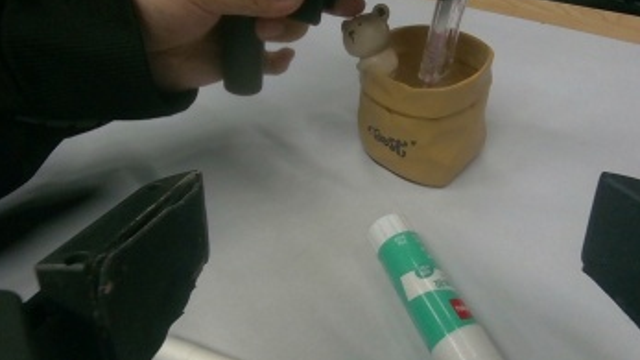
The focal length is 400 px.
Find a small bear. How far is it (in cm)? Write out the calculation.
Pixel: (366, 28)
Endpoints: (364, 14), (374, 70)
Size in pixels = √((374 − 364)² + (70 − 14)²) = 57 px
Actual size ≈ 3.1 cm
Distance = focal length × actual size ÷ size in pixels = 400 × 3.1 ÷ 57 = 21.8 cm
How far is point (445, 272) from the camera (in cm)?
21.6
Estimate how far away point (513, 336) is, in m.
0.187
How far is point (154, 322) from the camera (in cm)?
6.7
